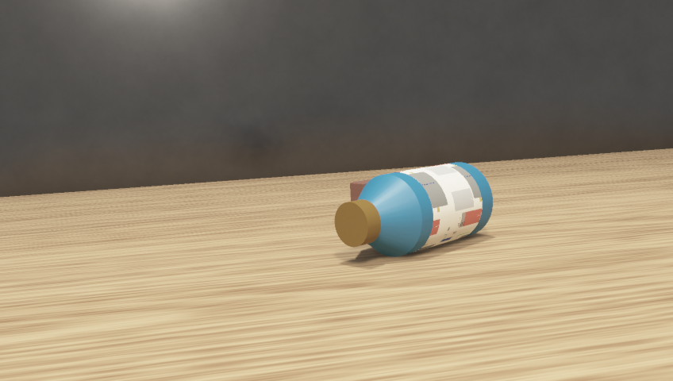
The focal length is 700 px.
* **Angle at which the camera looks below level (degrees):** 7
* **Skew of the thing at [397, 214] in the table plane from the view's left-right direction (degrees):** 46
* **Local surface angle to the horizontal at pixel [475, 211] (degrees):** 81
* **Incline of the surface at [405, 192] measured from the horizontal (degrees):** 54
